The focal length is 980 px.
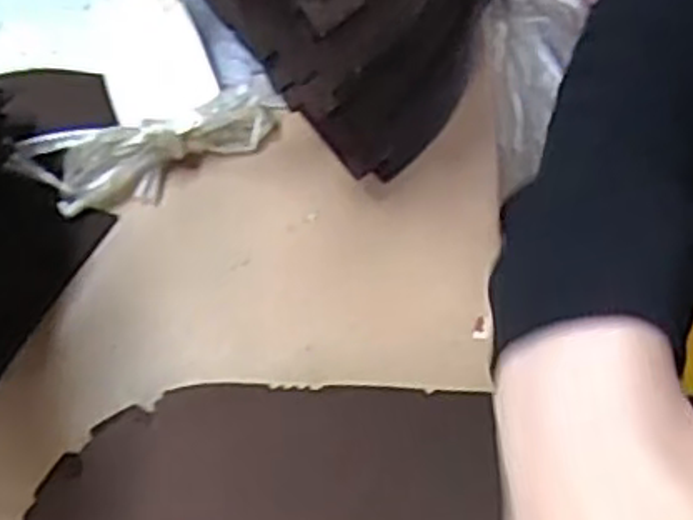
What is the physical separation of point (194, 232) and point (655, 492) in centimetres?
26.9

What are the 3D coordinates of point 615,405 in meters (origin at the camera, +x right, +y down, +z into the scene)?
(0.068, 0.037, 0.253)

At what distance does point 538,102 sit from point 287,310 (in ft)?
0.87

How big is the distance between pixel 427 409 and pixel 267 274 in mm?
109

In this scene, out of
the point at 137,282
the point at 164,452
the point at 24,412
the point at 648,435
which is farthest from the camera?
the point at 137,282

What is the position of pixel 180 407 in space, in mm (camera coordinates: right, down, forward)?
(-61, 55, 361)

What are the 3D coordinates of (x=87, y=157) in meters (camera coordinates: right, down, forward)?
(-0.124, -0.049, 0.467)

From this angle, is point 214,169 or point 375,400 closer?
point 375,400

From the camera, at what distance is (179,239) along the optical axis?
1.482 ft

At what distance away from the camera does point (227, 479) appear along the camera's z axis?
343mm

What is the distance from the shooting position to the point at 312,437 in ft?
1.17

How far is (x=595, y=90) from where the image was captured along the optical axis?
34.1 cm

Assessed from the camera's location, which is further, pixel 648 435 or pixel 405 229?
pixel 405 229

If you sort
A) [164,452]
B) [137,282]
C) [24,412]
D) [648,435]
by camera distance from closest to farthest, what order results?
[648,435] < [164,452] < [24,412] < [137,282]

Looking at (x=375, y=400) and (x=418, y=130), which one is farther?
(x=418, y=130)

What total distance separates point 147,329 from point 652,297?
0.22 m

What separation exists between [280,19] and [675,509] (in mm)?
252

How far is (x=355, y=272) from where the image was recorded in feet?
1.46

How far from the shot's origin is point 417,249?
45.6cm

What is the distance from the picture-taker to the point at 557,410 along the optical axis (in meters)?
0.26

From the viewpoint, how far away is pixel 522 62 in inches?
23.82

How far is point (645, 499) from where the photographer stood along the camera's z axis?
0.24 m
